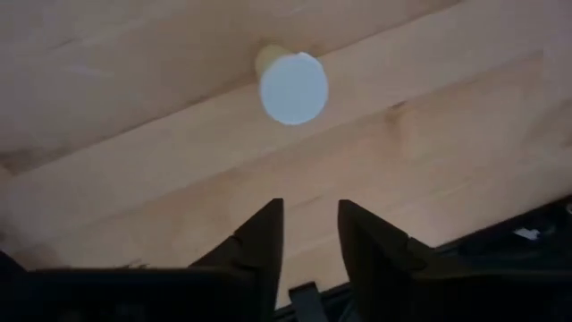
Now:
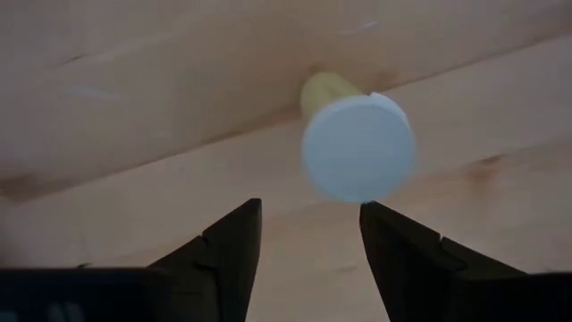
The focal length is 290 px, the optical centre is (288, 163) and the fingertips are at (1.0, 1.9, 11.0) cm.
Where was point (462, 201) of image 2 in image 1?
[381, 140]
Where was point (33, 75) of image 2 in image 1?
[28, 58]
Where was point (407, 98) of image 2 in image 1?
[334, 62]
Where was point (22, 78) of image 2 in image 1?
[18, 61]
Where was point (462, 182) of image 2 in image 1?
[379, 125]
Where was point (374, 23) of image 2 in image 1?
[301, 8]
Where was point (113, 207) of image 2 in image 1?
[107, 169]
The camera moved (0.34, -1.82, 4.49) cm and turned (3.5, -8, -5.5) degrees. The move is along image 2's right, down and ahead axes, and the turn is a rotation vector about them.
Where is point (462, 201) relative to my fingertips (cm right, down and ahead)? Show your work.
Match in image 1: (381, 140)
Lens distortion: small
Without the rotation = (381, 140) rotated by (-3.5, 8, 5.5) degrees = (429, 168)
Shift in x = 429 - 462 = -33 px
Pixels from centre = 429 - 288 = 141 px
Depth = (focal length × move right - pixels from centre × move ahead) / shift = (290 × 0.34 - 141 × 4.49) / (-33) = (98.6 - 633.09) / (-33) = -534.49 / (-33) = 16.2 cm
Right of the camera = (x - centre x) × depth / focal length = (462 - 288) × 16.2 / 290 = 9.7 cm
Down from the camera = (y - centre y) × depth / focal length = (201 - 163) × 16.2 / 290 = 2.1 cm
Offset = (right, down, depth) - fingertips = (9.7, 2.1, 16.2) - (1.0, 1.9, 11.0) = (8.7, 0.2, 5.2) cm
Between the fingers? no
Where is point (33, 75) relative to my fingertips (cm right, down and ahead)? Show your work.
Match in image 1: (28, 58)
Lens distortion: small
Without the rotation = (28, 58) rotated by (-3.5, 8, 5.5) degrees = (106, 67)
Shift in x = 106 - 33 = 73 px
Pixels from centre = 106 - 288 = -182 px
Depth = (focal length × move right - pixels from centre × move ahead) / shift = (290 × 0.34 - (-182) × 4.49) / 73 = (98.6 - (-817.18)) / 73 = 915.78 / 73 = 12.5 cm
Right of the camera = (x - centre x) × depth / focal length = (33 - 288) × 12.5 / 290 = -11.0 cm
Down from the camera = (y - centre y) × depth / focal length = (75 - 163) × 12.5 / 290 = -3.8 cm
Offset = (right, down, depth) - fingertips = (-11.0, -3.8, 12.5) - (1.0, 1.9, 11.0) = (-12.0, -5.7, 1.5) cm
Between the fingers? no
